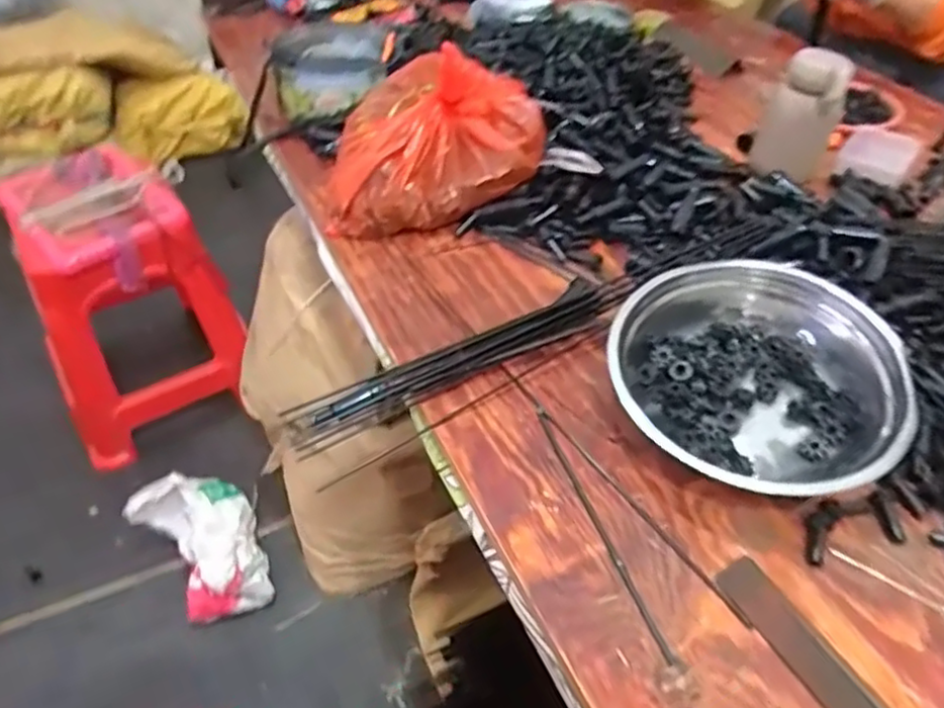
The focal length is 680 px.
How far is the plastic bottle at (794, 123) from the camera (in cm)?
81.2
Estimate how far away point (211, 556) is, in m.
1.17
